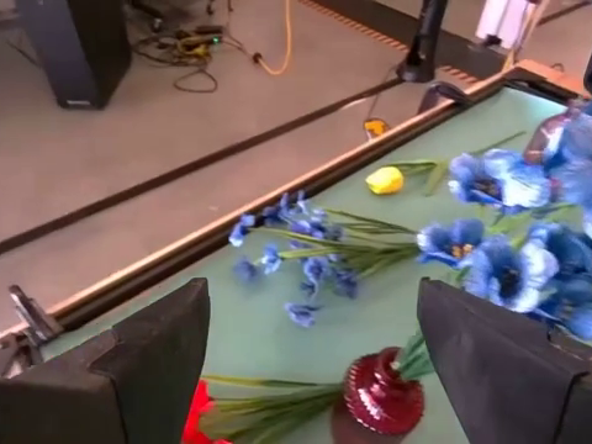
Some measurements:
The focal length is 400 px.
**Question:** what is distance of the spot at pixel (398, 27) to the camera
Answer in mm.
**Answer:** 3172 mm

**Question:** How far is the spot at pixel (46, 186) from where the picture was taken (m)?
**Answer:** 1.764 m

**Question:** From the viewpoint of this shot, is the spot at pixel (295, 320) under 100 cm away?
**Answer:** yes

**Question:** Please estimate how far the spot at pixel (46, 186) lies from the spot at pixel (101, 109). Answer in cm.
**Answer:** 65.3 cm

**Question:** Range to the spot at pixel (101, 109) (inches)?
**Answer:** 86.9 in

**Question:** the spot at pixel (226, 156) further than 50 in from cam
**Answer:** yes

